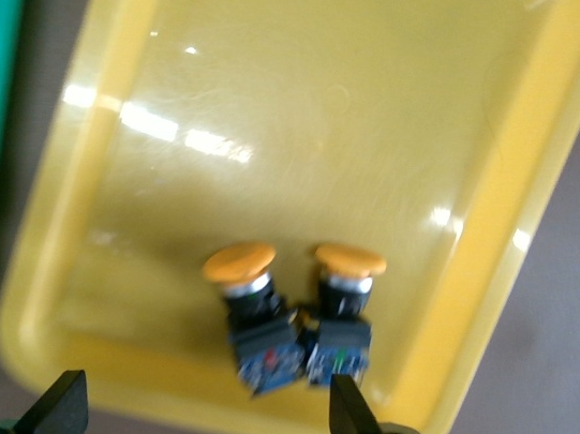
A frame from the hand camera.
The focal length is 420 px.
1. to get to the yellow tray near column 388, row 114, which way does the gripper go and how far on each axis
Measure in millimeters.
100mm to the right, 120mm up and 94mm forward
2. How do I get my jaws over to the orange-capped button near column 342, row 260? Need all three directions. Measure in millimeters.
69mm to the right, 36mm up and 72mm forward
